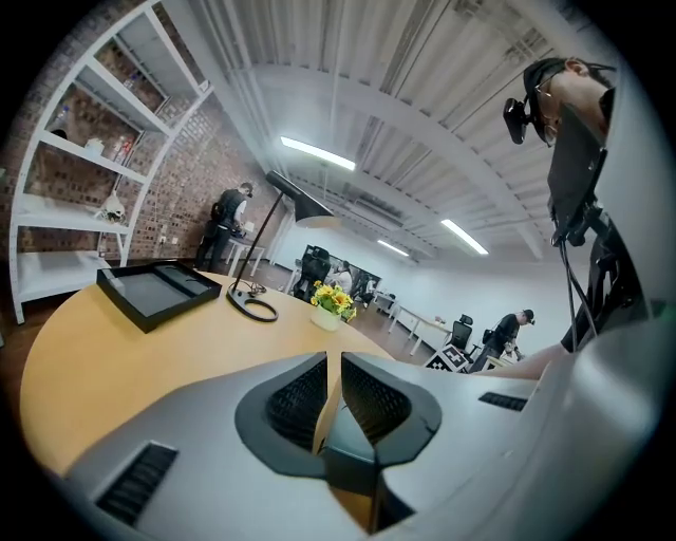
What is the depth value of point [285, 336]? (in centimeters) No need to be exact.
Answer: 46
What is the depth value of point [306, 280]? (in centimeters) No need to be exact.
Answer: 229
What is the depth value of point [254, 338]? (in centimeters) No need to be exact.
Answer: 38
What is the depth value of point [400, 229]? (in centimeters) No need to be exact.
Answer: 467
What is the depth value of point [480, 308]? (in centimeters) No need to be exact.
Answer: 276
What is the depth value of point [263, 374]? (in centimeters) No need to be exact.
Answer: 7
